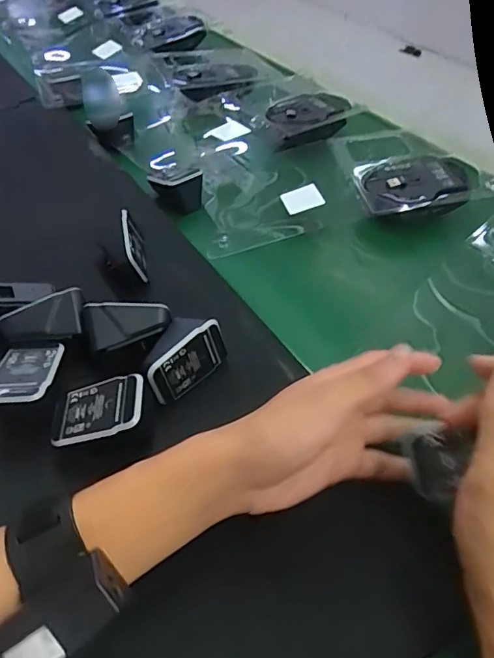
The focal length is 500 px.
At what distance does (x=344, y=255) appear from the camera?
512 millimetres

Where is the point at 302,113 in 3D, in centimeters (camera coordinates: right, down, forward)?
(7.1, -27.4, 63.1)

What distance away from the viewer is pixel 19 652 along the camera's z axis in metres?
0.213

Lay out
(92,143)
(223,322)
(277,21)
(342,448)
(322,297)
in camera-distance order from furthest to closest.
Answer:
(277,21) > (92,143) > (322,297) > (223,322) > (342,448)

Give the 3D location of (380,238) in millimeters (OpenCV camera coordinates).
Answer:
(139, -94, 521)

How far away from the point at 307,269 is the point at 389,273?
0.087 metres

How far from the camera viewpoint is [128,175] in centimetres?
60.9

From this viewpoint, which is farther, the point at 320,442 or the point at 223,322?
the point at 223,322

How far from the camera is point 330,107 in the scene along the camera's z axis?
2.088ft

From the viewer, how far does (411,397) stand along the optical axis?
0.353 metres

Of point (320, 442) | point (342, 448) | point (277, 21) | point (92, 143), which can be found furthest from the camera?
point (277, 21)

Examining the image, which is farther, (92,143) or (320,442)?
(92,143)

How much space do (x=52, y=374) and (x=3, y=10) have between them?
1.015 m

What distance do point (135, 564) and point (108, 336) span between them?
173 mm

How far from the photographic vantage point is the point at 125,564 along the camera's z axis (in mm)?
270

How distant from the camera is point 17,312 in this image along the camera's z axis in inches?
15.58

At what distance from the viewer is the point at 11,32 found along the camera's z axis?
3.051 feet

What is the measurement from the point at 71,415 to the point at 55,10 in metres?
0.926

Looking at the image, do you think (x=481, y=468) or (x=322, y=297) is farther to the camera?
(x=322, y=297)

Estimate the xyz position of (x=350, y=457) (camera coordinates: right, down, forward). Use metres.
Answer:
(0.068, 0.085, 0.329)

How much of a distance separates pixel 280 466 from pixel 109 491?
3.80 inches

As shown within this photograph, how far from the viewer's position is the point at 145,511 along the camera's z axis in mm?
270

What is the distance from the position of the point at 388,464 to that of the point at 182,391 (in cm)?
15.9
